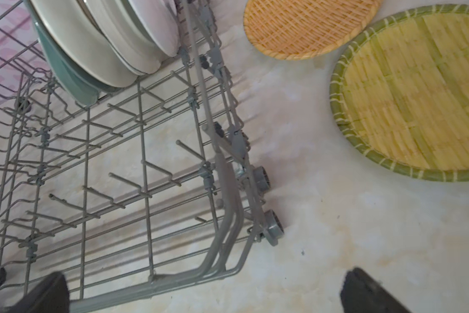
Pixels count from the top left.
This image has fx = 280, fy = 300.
Q: Which way should a virtual pan shift the view, right or left, so that the orange woven-look plate located at (314,1) drifts toward the edge?
A. right B. left
A: B
Q: If you guide a person sharing the camera's view toward the orange woven-look plate located at (314,1) by clock directions, with 12 straight ahead, is it closer to 9 o'clock or 3 o'clock?
A. 3 o'clock B. 9 o'clock
A: A
